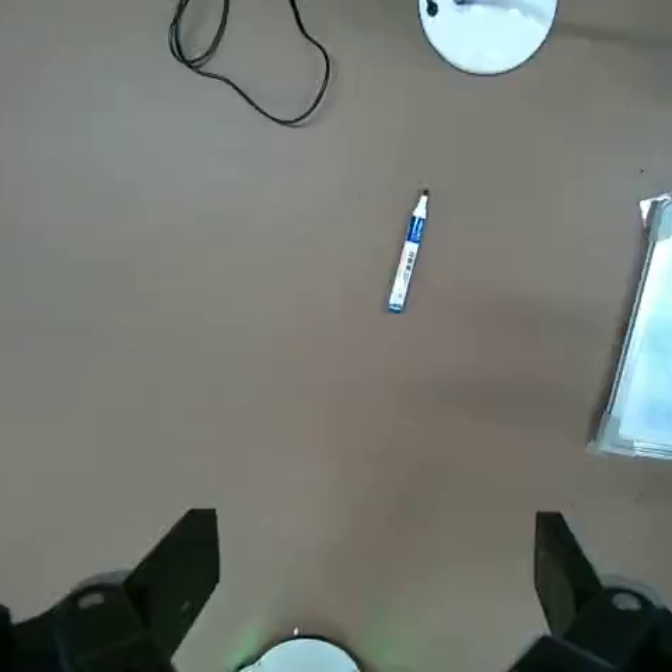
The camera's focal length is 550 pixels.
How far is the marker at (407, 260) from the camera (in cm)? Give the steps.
Actual size ≈ 13.6 cm
Edge pixels: (394, 311), (426, 189)
Apparent size = √((426 - 394)² + (311 - 189)²) = 126 px
Depth = focal length × actual size / apparent size = 550 × 13.6 / 126 = 59.4 cm
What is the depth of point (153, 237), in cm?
58.6
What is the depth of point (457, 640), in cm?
70.9
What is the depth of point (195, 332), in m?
0.610
